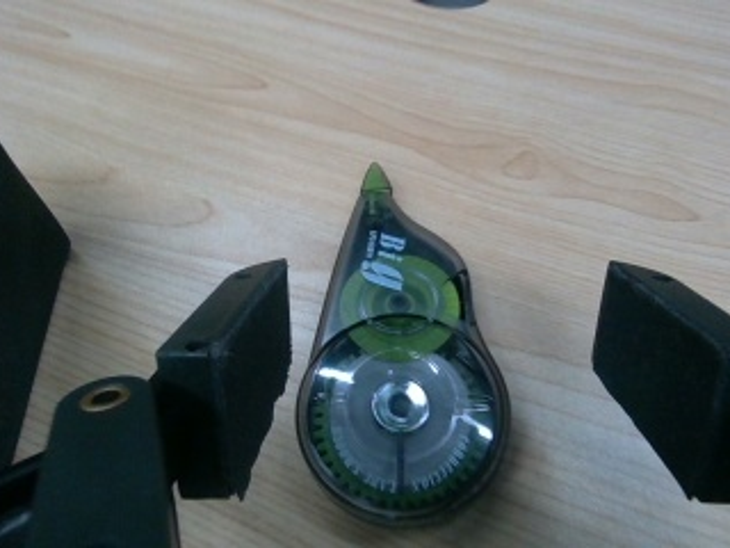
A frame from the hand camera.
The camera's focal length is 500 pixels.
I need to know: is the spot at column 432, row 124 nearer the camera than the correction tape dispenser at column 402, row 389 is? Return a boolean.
false
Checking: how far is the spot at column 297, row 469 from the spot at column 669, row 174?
I'd say 152 mm.
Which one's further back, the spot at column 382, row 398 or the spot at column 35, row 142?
It would be the spot at column 35, row 142.
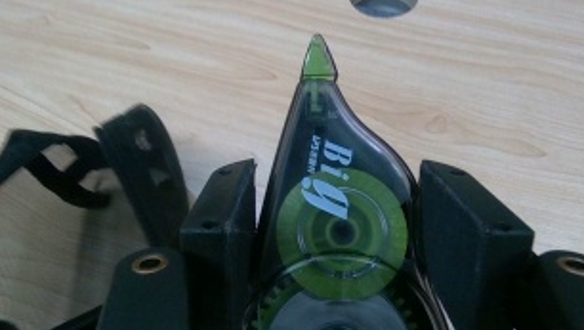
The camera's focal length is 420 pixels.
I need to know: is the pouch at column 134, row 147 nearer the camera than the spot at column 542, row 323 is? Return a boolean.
false
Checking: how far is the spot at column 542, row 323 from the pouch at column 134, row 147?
I'd say 144 mm.
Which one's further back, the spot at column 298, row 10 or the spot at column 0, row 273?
It would be the spot at column 298, row 10.
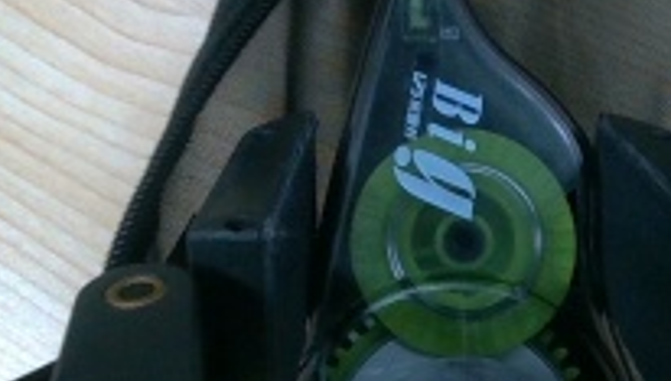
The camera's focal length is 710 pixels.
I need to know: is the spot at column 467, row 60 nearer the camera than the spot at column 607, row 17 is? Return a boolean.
true
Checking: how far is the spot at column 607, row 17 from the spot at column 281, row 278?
I'd say 135 mm.
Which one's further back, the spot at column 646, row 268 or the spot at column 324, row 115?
It would be the spot at column 324, row 115.
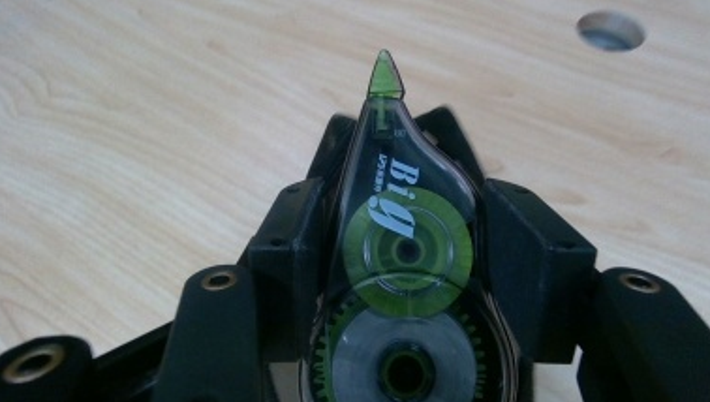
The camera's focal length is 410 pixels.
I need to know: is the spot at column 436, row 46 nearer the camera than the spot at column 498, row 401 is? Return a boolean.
false
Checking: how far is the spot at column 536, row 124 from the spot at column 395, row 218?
I'd say 227 mm.
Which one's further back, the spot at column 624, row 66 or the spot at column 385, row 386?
It would be the spot at column 624, row 66.
